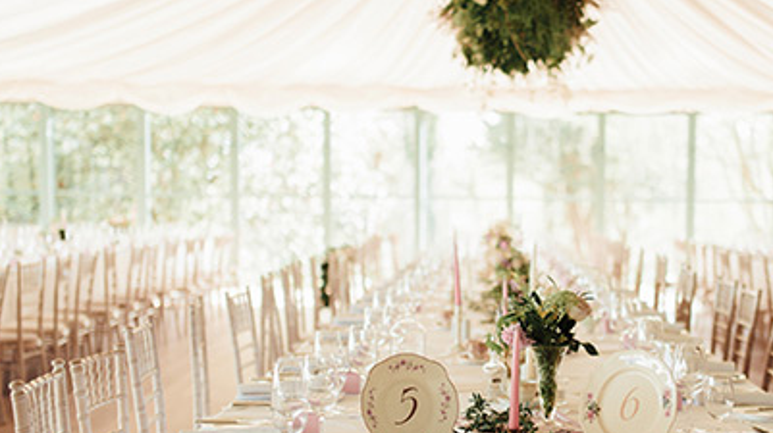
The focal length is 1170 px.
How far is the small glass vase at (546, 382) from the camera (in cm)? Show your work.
Endpoints: (541, 345), (550, 418)
Real size: about 20.1 cm
Size in the image = sqrt((550 - 541)^2 + (418 - 345)^2) = 74 px
Depth = focal length * real size / size in the image = 1170 * 20.1 / 74 = 317.8 cm
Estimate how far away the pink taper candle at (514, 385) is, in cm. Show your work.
Endpoints: (517, 325), (513, 432)
Real size: about 26.6 cm
Size in the image = sqrt((517 - 513)^2 + (432 - 325)^2) = 107 px
Depth = focal length * real size / size in the image = 1170 * 26.6 / 107 = 290.9 cm
